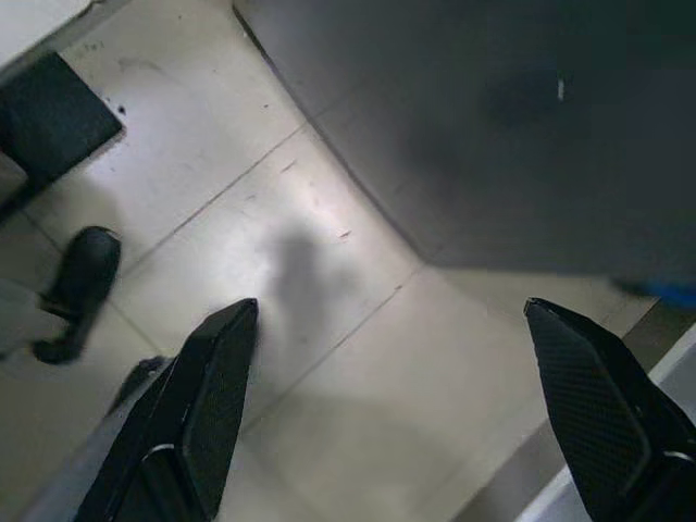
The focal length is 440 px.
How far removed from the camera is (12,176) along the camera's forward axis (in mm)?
570

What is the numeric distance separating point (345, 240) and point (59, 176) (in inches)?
16.50

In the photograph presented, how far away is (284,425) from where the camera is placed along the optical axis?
67.4cm

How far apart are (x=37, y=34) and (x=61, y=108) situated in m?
0.09

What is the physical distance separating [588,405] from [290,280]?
60.2cm

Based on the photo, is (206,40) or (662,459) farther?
(206,40)

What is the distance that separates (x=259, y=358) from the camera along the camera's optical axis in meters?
0.67

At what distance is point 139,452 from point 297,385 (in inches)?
24.90

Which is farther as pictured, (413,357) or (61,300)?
(413,357)

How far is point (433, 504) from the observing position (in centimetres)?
71.6

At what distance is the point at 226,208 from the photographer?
2.150 ft

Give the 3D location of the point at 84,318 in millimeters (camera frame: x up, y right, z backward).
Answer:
(-87, -374, -620)

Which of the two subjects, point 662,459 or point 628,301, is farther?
point 628,301

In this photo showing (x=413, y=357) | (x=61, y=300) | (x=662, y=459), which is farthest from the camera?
(x=413, y=357)

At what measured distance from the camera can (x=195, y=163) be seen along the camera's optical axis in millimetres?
647

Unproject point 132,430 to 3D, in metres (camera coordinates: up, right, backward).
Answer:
(-0.029, -0.036, -0.073)

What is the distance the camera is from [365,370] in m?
0.69

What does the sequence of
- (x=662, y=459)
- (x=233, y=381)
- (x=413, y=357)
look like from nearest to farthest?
(x=662, y=459), (x=233, y=381), (x=413, y=357)

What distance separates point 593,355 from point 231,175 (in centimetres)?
62.7

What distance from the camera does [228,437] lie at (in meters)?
0.09

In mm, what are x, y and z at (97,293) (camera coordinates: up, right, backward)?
(-51, -354, -618)

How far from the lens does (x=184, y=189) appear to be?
64.6 cm

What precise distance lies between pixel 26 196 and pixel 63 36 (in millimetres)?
229
